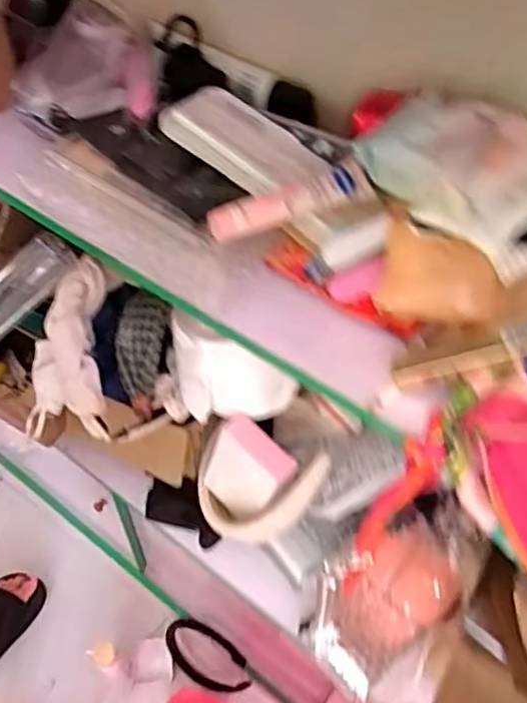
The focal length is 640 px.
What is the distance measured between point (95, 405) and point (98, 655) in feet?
2.10

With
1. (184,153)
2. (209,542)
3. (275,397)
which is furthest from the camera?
(209,542)

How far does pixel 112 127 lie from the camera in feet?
1.71

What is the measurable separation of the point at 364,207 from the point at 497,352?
0.15 metres

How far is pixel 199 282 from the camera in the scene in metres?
0.48

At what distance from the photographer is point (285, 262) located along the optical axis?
49.3cm

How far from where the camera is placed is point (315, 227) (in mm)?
479

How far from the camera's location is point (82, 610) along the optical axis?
1214 mm

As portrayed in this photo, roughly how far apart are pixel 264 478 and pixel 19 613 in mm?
801

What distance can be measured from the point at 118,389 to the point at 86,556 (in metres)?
0.77

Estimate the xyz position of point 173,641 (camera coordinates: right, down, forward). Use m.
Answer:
(-0.156, 0.497, 1.113)

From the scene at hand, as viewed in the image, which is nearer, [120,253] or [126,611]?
[120,253]

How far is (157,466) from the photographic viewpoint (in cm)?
67.4

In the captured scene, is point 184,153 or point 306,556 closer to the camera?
point 184,153

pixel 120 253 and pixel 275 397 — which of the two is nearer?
pixel 120 253

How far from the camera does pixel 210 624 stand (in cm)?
107.8

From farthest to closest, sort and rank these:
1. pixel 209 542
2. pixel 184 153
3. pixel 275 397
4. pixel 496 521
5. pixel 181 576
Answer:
pixel 181 576 > pixel 209 542 > pixel 275 397 > pixel 184 153 > pixel 496 521

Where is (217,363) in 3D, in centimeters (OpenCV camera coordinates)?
(-4.1, 0.9, 55.9)

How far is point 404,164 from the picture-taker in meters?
0.43

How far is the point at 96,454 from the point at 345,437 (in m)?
0.29

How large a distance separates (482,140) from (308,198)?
12.5 cm

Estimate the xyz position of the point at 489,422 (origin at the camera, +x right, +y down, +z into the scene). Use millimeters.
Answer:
(137, 42, 395)

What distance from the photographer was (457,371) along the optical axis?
1.350ft
